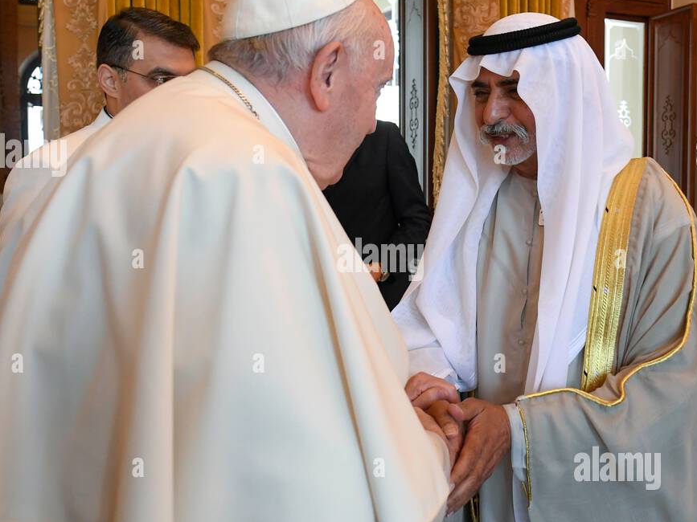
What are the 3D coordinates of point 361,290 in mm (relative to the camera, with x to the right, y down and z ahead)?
(19, 42, 1108)

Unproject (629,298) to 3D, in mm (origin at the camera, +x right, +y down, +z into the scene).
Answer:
(647, 86, 1763)

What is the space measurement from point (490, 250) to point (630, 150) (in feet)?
1.41

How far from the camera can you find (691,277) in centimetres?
169

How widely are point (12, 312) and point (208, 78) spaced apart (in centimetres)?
45

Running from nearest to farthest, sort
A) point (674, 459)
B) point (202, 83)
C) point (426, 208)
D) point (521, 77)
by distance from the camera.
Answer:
point (202, 83) < point (674, 459) < point (521, 77) < point (426, 208)

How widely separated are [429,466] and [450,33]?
410 cm

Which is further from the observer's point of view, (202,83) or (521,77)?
(521,77)

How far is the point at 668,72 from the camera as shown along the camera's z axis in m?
5.82

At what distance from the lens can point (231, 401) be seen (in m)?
0.89

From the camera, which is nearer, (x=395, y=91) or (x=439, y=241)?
(x=439, y=241)

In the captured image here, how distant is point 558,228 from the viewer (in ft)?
5.93

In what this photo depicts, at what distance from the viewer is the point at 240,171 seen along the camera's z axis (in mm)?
948

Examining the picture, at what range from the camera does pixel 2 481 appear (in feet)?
3.18

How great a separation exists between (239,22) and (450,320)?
3.37 ft

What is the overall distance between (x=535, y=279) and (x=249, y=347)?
1.20 meters

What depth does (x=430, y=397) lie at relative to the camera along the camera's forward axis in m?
1.71

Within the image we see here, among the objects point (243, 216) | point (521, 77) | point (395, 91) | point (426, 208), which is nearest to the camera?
point (243, 216)

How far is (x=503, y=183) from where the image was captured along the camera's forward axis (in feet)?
6.96

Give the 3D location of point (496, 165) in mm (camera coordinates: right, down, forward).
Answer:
(399, -256, 2088)

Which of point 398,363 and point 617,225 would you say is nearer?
point 398,363

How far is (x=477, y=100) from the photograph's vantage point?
2108mm

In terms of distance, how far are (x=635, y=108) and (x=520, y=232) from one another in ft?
14.4
